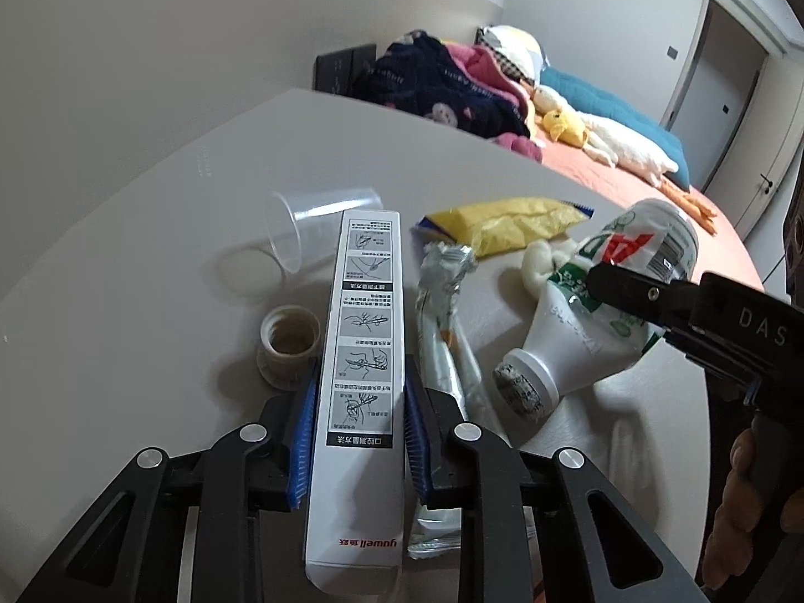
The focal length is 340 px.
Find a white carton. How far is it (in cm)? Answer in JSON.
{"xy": [356, 495], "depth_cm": 8.3}
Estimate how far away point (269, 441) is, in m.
0.075
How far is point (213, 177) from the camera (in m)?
0.240
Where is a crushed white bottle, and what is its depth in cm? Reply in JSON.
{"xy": [580, 340], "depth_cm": 12.8}
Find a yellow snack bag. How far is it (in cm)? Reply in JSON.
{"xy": [506, 225], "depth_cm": 20.8}
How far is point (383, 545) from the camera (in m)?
0.074
